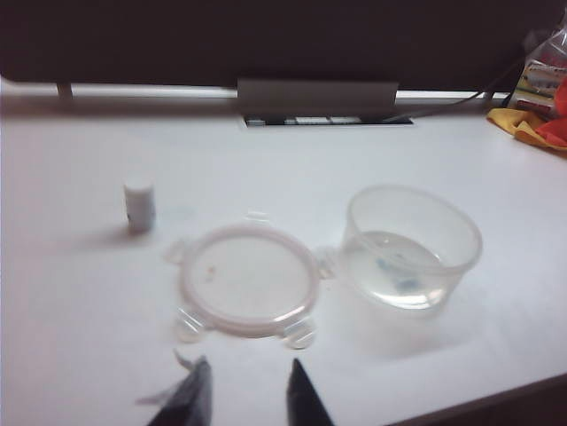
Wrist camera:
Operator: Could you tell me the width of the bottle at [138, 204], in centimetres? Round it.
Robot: 3 cm
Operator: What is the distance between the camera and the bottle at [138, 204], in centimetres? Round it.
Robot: 48 cm
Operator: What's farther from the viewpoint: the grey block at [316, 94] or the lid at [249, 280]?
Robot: The grey block
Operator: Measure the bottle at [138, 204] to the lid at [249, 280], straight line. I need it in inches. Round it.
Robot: 6 in
